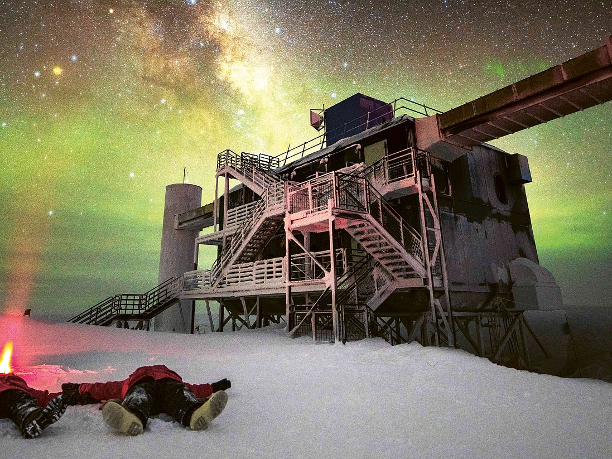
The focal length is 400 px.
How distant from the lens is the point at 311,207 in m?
15.8

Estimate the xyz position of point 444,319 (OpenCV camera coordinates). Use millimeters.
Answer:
(4942, 3294, 15600)

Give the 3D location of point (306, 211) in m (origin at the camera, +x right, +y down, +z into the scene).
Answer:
(-0.07, -0.72, 15.91)

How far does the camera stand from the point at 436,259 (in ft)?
55.6

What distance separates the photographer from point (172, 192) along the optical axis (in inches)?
1153

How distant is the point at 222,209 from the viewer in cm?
2650

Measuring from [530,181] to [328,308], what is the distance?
13.5 m

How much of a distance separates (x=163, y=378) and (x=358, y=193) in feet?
42.7

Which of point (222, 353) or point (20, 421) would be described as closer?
point (20, 421)

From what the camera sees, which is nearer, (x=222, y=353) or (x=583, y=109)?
(x=222, y=353)

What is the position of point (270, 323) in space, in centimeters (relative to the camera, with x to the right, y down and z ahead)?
(-281, 703, 2997)

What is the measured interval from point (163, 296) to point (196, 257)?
4.21 metres

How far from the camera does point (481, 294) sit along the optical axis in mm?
18900

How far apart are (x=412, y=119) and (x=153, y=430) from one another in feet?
57.5

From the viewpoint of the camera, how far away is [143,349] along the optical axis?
9594mm

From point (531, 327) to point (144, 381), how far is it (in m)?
23.9

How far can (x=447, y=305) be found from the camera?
631 inches

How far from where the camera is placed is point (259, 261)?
761 inches

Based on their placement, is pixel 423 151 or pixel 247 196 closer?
pixel 423 151

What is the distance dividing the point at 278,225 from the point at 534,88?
36.2ft

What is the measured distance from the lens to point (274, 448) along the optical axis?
3985mm

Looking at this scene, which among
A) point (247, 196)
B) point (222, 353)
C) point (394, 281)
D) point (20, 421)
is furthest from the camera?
point (247, 196)

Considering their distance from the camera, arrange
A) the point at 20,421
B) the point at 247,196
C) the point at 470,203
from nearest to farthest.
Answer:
the point at 20,421 < the point at 470,203 < the point at 247,196
